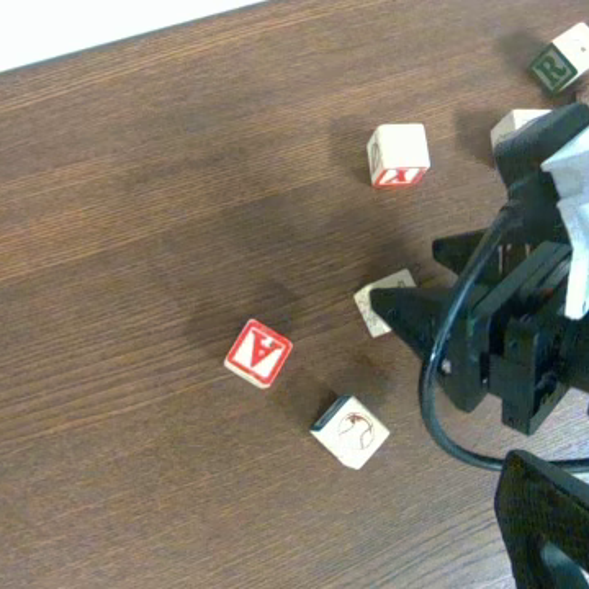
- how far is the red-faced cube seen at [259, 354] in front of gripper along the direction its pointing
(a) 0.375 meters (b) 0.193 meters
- (b)
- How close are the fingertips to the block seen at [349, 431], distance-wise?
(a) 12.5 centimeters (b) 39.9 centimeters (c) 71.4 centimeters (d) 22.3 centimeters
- (d)
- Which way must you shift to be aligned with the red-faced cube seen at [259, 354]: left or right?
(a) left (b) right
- (b)
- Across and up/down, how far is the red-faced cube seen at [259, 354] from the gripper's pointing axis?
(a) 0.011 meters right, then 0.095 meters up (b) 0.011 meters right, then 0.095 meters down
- (b)
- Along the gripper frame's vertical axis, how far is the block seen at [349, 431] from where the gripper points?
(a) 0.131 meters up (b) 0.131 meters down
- (b)
